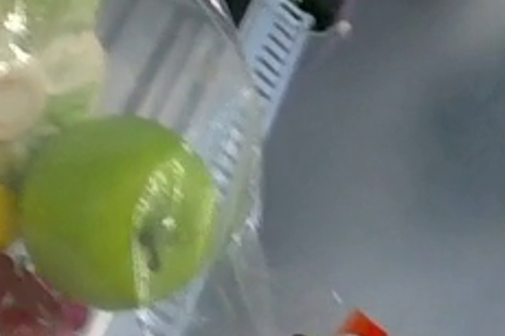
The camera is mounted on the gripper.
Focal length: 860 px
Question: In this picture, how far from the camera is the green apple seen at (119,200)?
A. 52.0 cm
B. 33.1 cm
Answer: B

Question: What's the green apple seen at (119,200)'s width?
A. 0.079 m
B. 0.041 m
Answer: A

